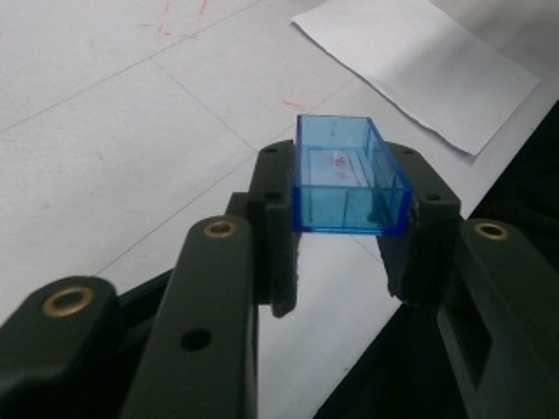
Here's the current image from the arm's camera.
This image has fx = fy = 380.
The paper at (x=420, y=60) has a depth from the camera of 253 millimetres.
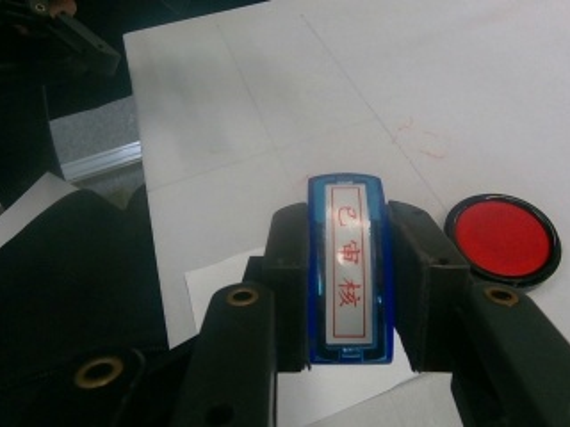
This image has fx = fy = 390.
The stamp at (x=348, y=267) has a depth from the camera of 91 millimetres.
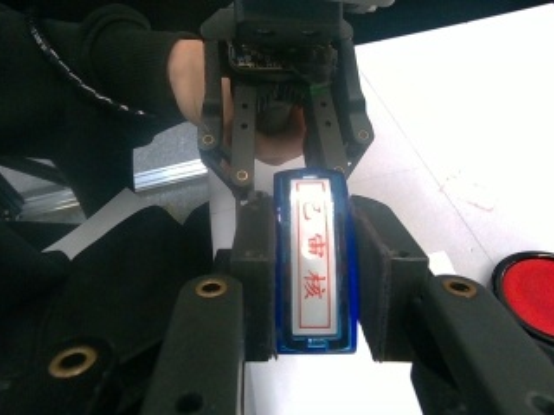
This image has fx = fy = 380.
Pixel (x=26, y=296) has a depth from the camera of 298 millimetres.
